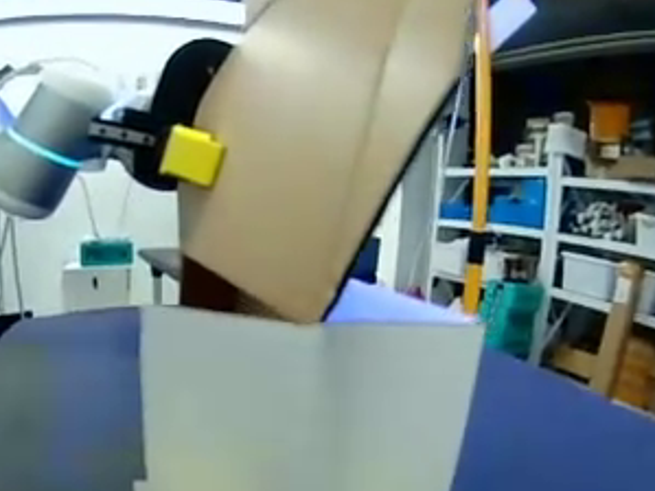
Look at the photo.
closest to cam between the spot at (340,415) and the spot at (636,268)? the spot at (340,415)
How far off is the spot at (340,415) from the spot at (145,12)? Best guess: 3.41 metres.
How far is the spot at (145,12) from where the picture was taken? Approximately 2.77 metres.
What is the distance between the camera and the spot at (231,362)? I'd say 0.09 metres.
